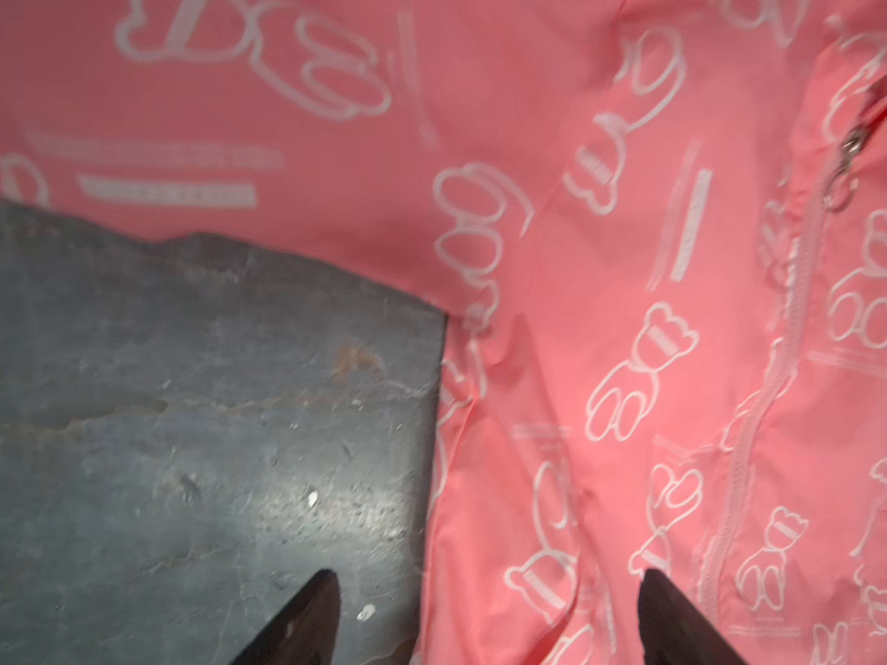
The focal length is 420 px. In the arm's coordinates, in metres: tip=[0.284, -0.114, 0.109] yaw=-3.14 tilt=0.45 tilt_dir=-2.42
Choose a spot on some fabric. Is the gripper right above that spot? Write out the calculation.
Fabric: at (732, 366)
Where the gripper would land: (408, 444)
Error right in the picture ~ 0.156 m
Error up in the picture ~ 0.028 m
Picture right, in the arm's axes = (cos(yaw), sin(yaw)) = (cos(-3.14), sin(-3.14)) = (-1.000, -0.002)
Picture up, in the arm's axes = (-sin(yaw), cos(yaw)) = (0.002, -1.000)
Move = error right * picture right + error up * picture up = 0.156 * (-1.000, -0.002) + 0.028 * (0.002, -1.000) = (-0.156, -0.028) m
New position = tip + move = (0.284, -0.114) + (-0.156, -0.028) = (0.128, -0.142) m
Distance to move = sqrt((-0.156)**2 + (-0.028)**2) = 0.158 m
Lined up (within 0.02 m)? 0.158 >= 0.02, so no
